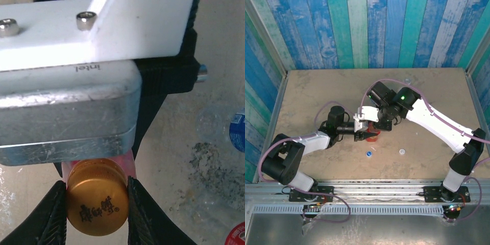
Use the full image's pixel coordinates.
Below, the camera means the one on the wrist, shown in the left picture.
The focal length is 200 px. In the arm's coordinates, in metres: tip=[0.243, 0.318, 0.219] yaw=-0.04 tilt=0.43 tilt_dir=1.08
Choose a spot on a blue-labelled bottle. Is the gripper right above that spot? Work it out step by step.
Blue-labelled bottle: at (244, 130)
Going straight down, the gripper lands at: (97, 189)
Error right in the picture ≈ 0.207 m
Error up in the picture ≈ 0.005 m
Picture right, in the arm's axes = (cos(yaw), sin(yaw)) = (cos(-0.04), sin(-0.04)) = (0.999, -0.040)
Picture up, in the arm's axes = (-sin(yaw), cos(yaw)) = (0.040, 0.999)
Move = error right × picture right + error up × picture up = 0.207 × (0.999, -0.040) + 0.005 × (0.040, 0.999) = (0.207, -0.003) m
Goal = tip + move = (0.243, 0.318) + (0.207, -0.003) = (0.450, 0.315) m
Length of the move = √(0.207² + (-0.003)²) = 0.207 m
Lined up (within 0.02 m)? 0.207 ≥ 0.02, so no
